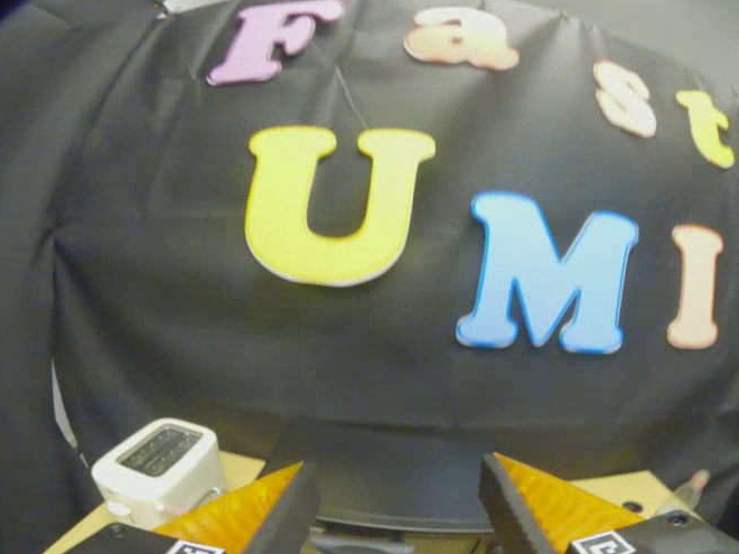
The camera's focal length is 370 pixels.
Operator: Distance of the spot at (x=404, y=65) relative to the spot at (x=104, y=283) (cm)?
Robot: 87.9cm
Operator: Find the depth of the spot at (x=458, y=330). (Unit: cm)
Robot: 65.9cm
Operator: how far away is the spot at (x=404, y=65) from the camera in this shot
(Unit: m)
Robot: 0.665m
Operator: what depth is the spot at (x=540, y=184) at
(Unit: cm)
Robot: 64.5cm
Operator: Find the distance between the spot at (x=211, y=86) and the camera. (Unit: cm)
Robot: 68.6cm
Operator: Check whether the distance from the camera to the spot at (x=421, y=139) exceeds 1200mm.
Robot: no
